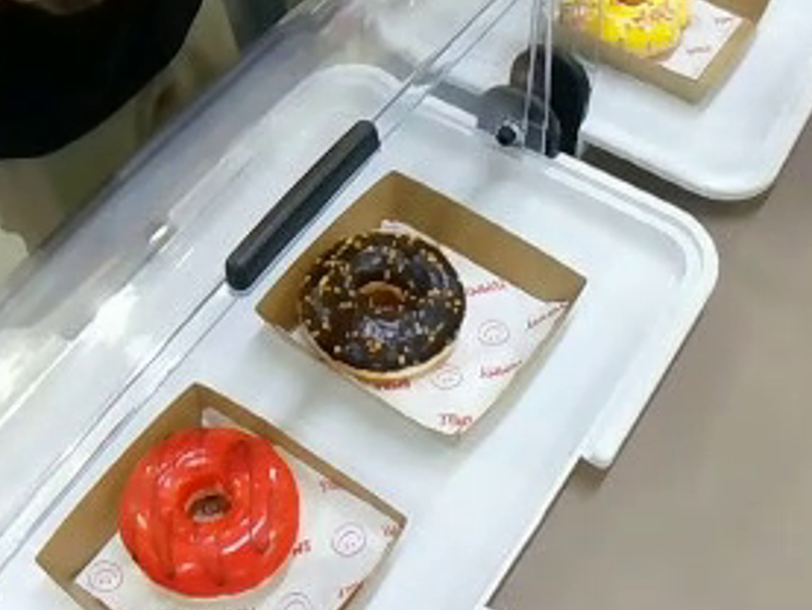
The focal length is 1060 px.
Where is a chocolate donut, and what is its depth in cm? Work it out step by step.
Location: (379, 300)
Opposite edges: (300, 306), (464, 306)
Size in pixels = 464 - 300 = 164 px
True size ≈ 9.2 cm
Depth = focal length × true size / size in pixels = 1060 × 9.2 / 164 = 59.5 cm
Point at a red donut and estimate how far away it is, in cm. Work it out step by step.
Location: (212, 500)
Opposite edges: (121, 513), (297, 513)
Size in pixels = 297 - 121 = 176 px
True size ≈ 8.9 cm
Depth = focal length × true size / size in pixels = 1060 × 8.9 / 176 = 53.6 cm
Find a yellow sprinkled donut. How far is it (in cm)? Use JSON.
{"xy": [628, 1], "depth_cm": 75.4}
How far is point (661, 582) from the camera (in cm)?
54.3
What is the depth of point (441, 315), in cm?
59.1
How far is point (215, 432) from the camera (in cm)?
53.7
